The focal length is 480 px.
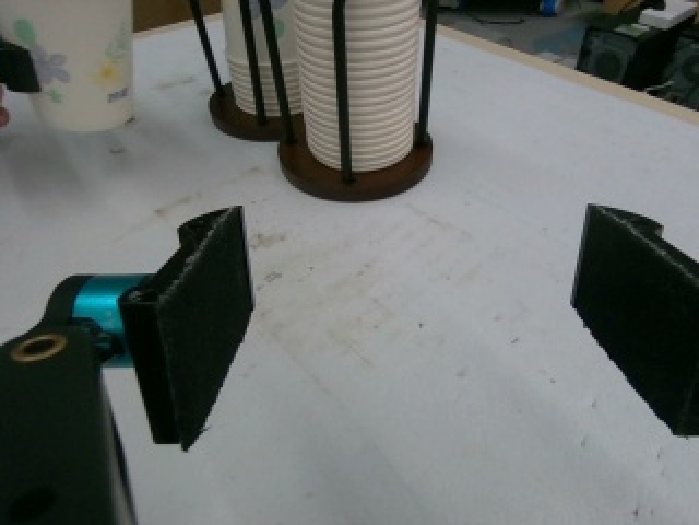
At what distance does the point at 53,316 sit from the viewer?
84mm

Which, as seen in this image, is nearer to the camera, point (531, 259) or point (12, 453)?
point (12, 453)

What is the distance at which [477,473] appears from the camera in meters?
0.175

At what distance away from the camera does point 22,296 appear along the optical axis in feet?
0.836

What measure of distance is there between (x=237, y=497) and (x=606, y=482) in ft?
0.446

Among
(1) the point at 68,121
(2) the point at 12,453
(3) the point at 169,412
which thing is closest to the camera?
(2) the point at 12,453

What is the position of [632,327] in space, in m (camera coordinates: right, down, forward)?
(0.054, 0.012, 0.088)

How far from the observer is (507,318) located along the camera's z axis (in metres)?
0.228

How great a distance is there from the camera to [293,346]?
0.730 ft

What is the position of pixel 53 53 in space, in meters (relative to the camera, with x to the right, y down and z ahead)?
(-0.154, -0.109, 0.254)

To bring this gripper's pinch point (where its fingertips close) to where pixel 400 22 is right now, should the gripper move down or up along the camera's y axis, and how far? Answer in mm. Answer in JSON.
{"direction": "up", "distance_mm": 135}

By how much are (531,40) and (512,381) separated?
2552 millimetres

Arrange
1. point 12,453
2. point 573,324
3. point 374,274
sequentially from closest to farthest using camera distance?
point 12,453 → point 573,324 → point 374,274

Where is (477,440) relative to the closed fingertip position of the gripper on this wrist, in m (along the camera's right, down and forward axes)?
(0.036, 0.064, 0.073)

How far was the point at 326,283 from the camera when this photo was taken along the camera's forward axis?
25.1 centimetres

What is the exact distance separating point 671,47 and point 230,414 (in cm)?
187.3

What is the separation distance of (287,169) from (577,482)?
0.237 m

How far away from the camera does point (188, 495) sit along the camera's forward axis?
176mm

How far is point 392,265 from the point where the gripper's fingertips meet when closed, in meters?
0.146

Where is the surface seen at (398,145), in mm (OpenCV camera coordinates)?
(32, -75, 304)

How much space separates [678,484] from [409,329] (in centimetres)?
12.0

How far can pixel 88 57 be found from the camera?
0.261 metres

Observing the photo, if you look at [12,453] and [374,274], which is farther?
[374,274]

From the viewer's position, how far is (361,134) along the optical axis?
0.287 m

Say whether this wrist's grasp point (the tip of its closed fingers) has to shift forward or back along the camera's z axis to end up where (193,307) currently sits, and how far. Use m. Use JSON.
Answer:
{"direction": "back", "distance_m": 0.027}

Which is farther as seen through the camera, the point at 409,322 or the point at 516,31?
the point at 516,31

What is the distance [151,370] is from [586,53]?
182.7 cm
